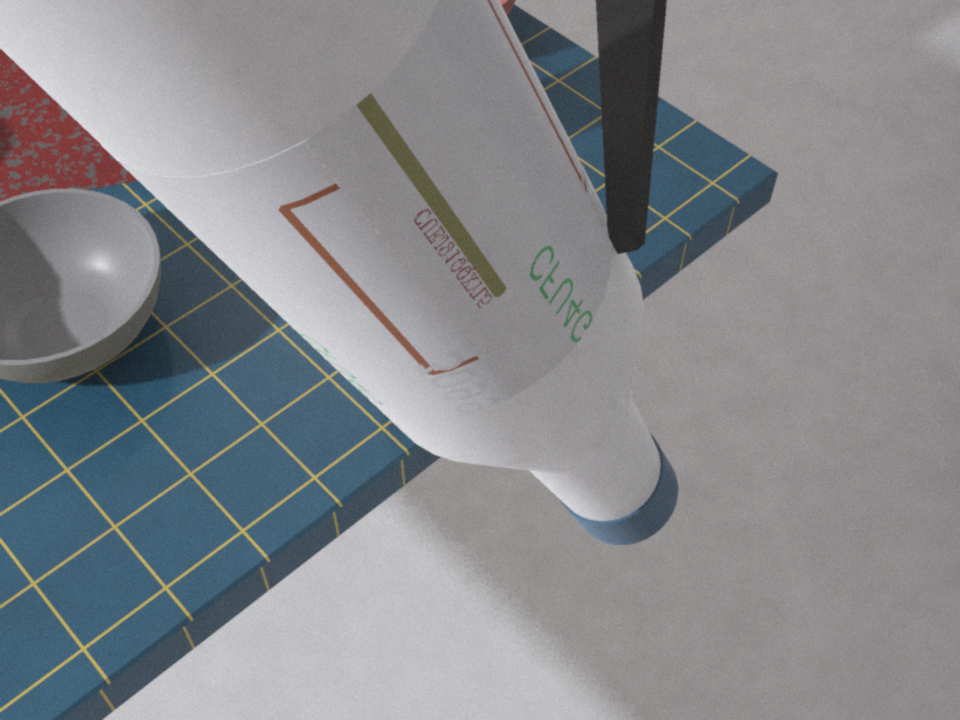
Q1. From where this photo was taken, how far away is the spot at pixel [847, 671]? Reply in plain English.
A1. The distance from the camera to the spot at pixel [847, 671] comes out to 1.279 m.

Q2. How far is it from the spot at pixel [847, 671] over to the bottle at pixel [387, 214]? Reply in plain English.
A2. In the real scene, the spot at pixel [847, 671] and the bottle at pixel [387, 214] are separated by 1.253 m, point to point.

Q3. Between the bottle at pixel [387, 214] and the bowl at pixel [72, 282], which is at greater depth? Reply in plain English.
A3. Of the bottle at pixel [387, 214] and the bowl at pixel [72, 282], the one sitting further away is the bowl.

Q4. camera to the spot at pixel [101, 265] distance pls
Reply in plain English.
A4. The distance from the camera to the spot at pixel [101, 265] comes out to 0.660 m.

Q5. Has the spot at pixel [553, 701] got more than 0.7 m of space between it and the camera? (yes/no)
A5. yes

